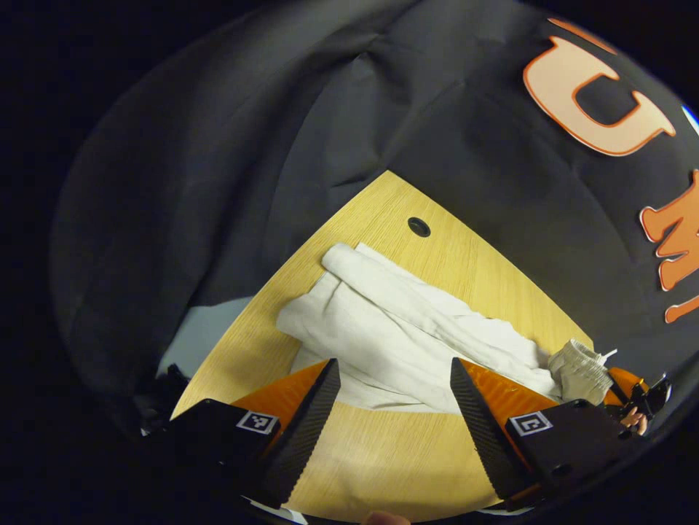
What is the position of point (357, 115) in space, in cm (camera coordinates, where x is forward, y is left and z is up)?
(38.8, 0.2, 33.7)

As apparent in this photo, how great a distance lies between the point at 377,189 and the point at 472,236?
288 mm

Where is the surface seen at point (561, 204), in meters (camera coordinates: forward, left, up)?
(0.332, -0.446, 0.152)

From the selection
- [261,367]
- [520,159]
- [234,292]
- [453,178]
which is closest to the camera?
[261,367]

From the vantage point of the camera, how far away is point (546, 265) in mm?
465

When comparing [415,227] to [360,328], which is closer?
[360,328]

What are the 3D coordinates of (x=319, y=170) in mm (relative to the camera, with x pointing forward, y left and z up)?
(497, 78, 238)

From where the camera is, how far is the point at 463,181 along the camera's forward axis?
0.461 m

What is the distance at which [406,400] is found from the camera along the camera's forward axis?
26.8 centimetres

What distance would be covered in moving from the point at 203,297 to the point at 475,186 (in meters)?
1.049

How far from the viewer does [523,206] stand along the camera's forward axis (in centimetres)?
40.5

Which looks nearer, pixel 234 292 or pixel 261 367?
pixel 261 367

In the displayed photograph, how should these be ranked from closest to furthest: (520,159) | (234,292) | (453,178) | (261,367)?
(261,367), (520,159), (453,178), (234,292)

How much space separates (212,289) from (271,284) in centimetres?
69.3

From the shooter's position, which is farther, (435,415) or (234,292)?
(234,292)

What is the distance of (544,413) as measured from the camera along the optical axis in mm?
46

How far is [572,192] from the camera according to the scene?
294mm

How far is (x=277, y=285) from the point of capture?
32.0 cm

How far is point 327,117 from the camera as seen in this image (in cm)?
39.6

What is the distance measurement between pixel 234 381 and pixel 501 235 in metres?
0.644

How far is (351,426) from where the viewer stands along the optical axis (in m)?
0.227

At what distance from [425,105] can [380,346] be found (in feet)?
1.692

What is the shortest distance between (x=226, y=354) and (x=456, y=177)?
1.880 feet
